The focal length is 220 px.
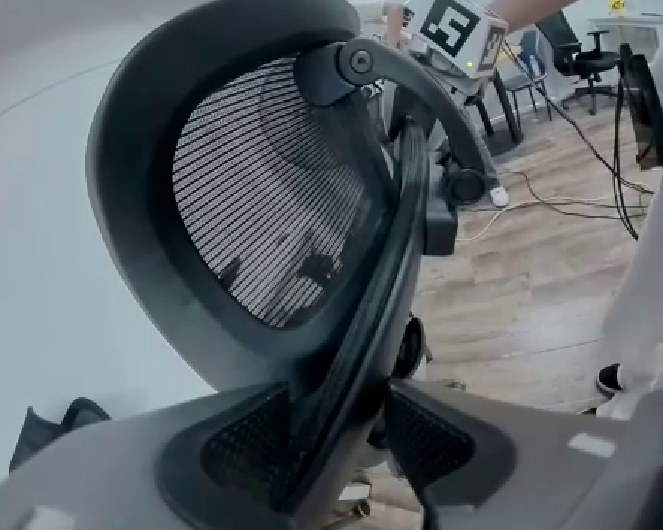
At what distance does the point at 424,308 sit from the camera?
115.7cm

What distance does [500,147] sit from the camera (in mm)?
1542

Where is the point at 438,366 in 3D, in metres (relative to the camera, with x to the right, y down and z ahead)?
(0.484, 0.462, 0.905)

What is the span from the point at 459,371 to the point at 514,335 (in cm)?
28.1

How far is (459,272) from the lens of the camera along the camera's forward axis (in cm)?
114.5

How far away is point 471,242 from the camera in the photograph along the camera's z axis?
1212 millimetres

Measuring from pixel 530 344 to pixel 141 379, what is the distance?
5.024 feet

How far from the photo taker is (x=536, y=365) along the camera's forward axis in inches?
24.30

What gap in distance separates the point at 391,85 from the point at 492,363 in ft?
3.271

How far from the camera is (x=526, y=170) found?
3.958 ft

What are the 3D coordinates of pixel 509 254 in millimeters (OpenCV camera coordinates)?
(927, -62, 981)

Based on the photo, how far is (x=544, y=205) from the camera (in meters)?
0.978

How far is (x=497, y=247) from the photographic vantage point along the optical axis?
106.1 cm

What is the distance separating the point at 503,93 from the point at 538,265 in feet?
4.942

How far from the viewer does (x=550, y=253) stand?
81.8 centimetres

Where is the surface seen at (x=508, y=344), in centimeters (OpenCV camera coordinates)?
(72.9, 32.4, 74.7)

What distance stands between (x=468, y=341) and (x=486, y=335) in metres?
0.085
